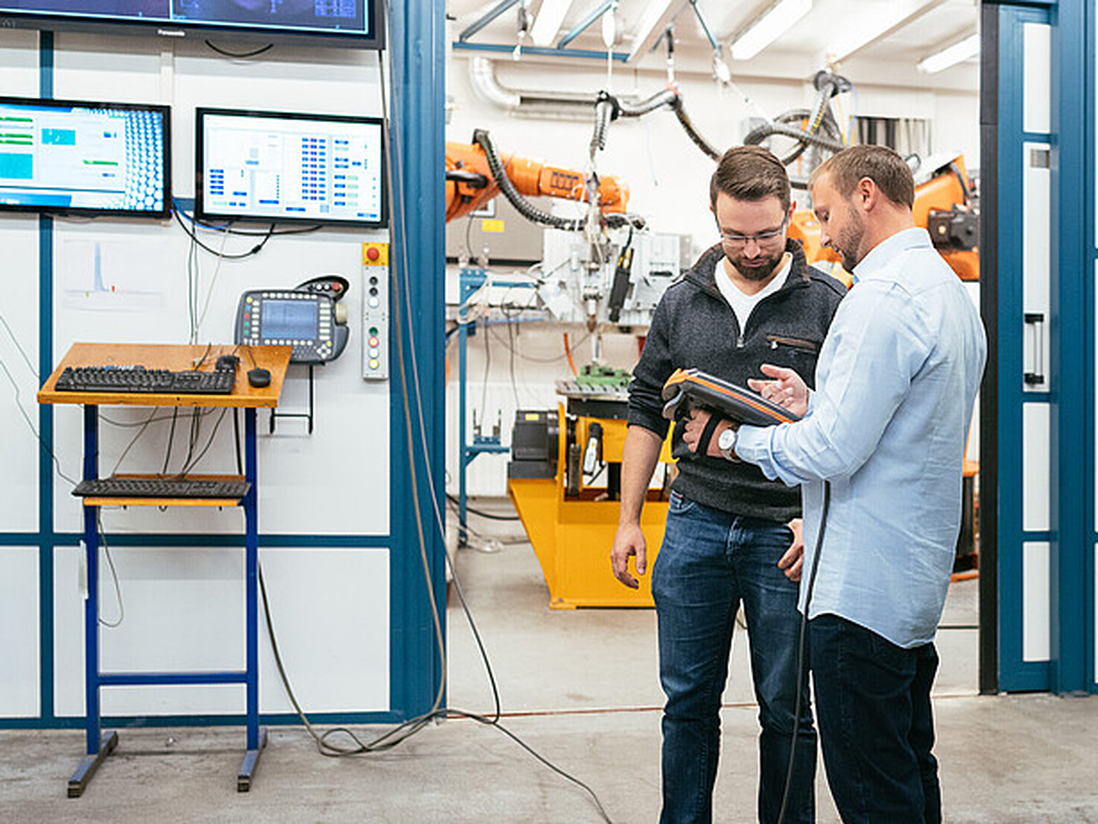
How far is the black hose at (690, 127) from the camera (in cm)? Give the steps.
Opposite edges: (672, 98), (713, 160)
Physical span ~ 32.3 cm
Span in pixels = sqrt((713 - 672)**2 + (160 - 98)**2) = 74 px
Focal length ~ 1250 px
Depth = focal length * physical span / span in pixels = 1250 * 32.3 / 74 = 545.6 cm
